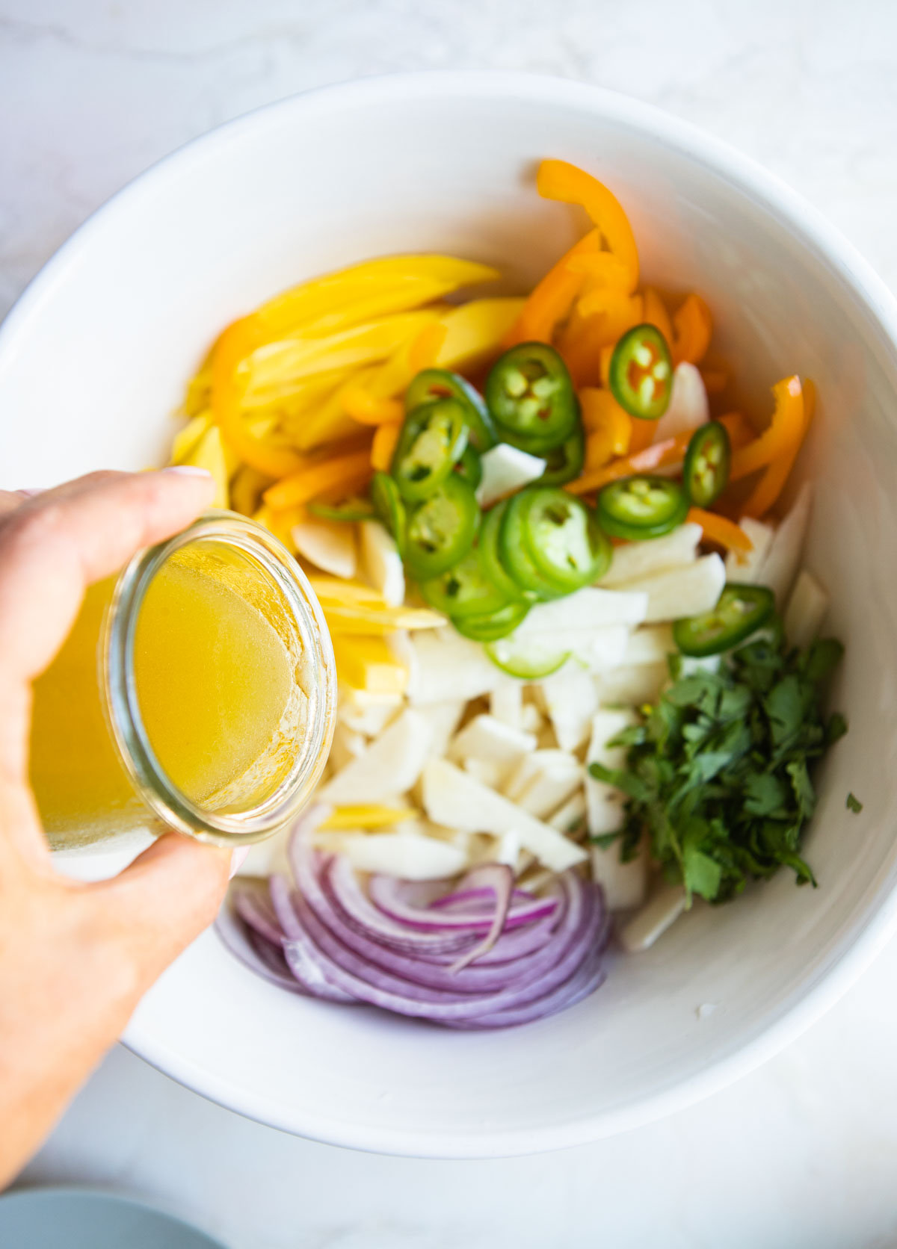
For the log: distance between the spot at pixel (483, 295) and the glass jar near (186, 695) in m?
=> roughly 0.177m
What depth does the camera see the jar rim near (128, 698) at in m?
=> roughly 0.269m
Work out how far the yellow mango strip near (372, 286) is from the camera's viewpoint. I need it in m.
=> roughly 0.399m
